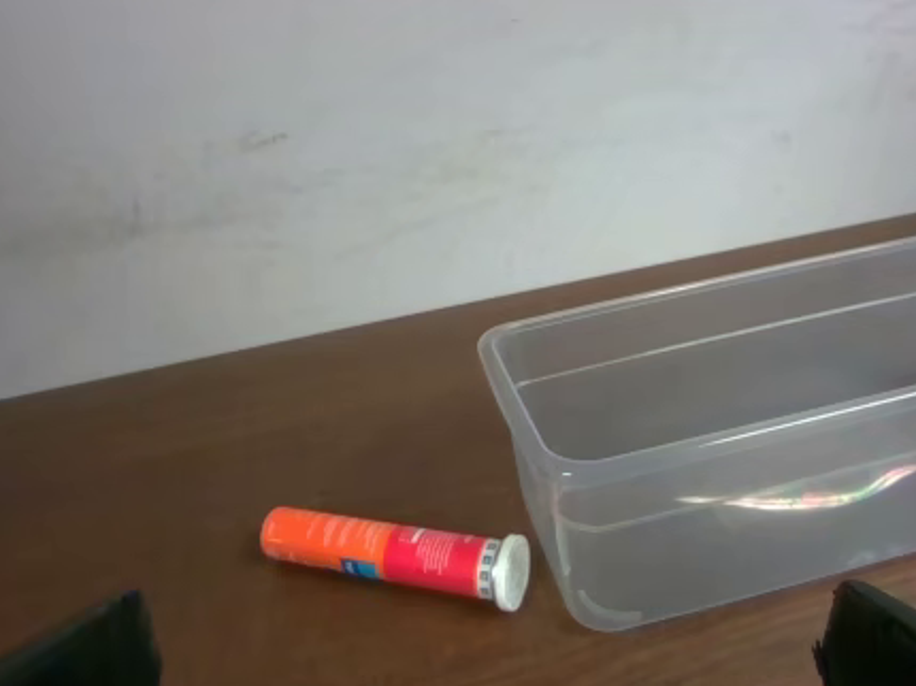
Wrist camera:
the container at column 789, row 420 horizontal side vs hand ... Right.
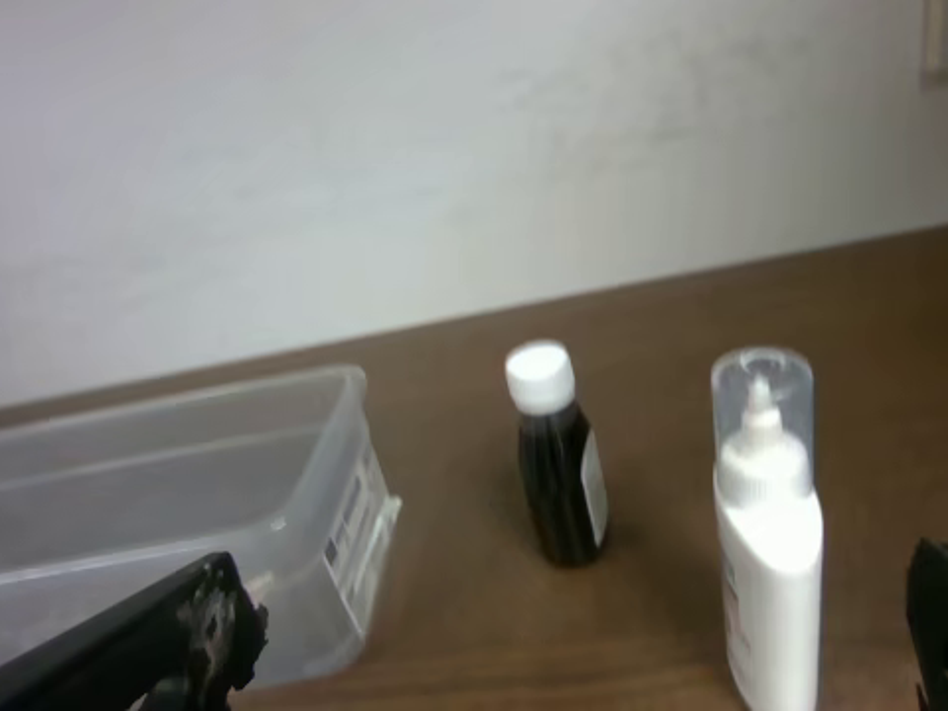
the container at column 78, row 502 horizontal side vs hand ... Left.
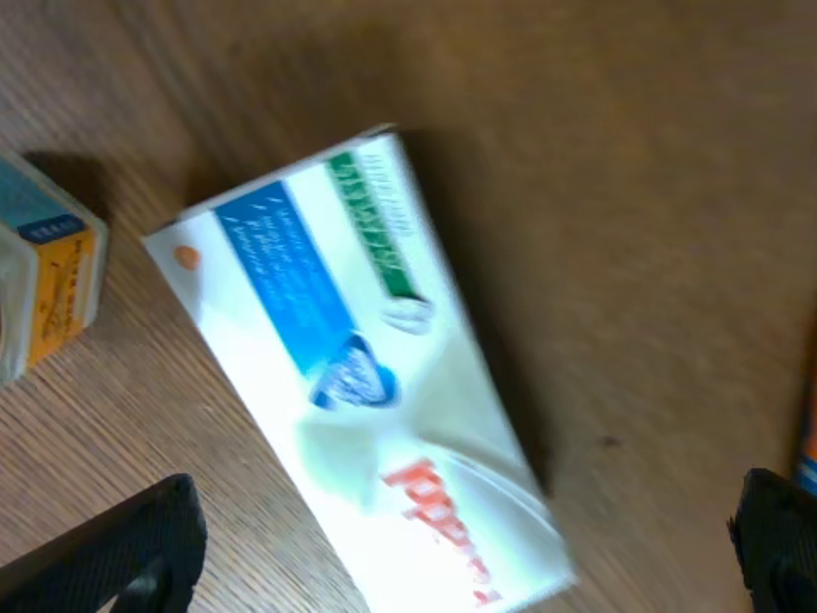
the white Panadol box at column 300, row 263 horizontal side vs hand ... Left.
